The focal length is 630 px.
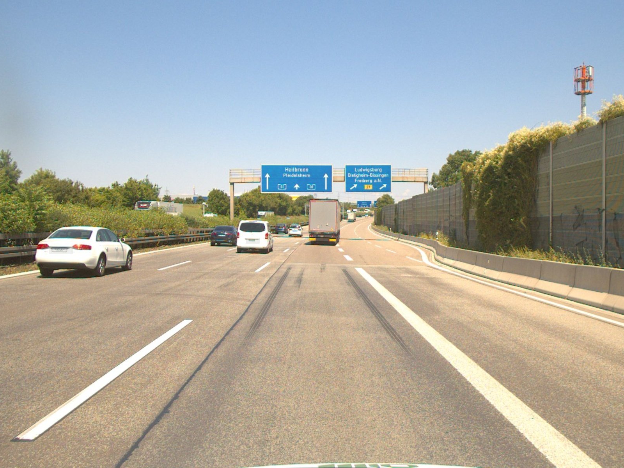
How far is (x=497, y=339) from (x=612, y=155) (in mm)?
10779

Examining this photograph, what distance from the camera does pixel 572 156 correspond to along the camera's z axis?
20164 mm

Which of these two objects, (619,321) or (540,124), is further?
(540,124)

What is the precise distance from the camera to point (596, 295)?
45.5ft

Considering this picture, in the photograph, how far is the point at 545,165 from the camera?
73.9ft

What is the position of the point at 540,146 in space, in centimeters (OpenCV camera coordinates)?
(838, -304, 2281)

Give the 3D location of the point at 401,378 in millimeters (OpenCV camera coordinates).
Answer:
(934, 1443, 6588)

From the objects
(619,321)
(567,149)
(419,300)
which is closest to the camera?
(619,321)

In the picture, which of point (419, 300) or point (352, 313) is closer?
point (352, 313)

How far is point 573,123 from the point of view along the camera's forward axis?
64.2 feet

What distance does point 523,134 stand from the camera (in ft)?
77.1

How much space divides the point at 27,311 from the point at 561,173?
665 inches

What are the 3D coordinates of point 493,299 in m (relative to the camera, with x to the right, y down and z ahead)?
(4.27, 1.46, 14.68)

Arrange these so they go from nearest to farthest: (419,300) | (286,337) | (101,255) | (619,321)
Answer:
(286,337) → (619,321) → (419,300) → (101,255)

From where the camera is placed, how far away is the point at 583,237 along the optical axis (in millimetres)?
19435

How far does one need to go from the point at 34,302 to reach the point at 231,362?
737 cm

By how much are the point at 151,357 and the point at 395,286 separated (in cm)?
1084

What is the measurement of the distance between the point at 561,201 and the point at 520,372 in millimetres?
15621

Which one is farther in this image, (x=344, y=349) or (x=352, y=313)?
(x=352, y=313)

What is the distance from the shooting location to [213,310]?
39.3 feet

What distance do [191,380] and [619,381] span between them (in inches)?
176

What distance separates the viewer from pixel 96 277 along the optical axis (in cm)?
1933

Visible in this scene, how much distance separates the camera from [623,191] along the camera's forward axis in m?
16.8
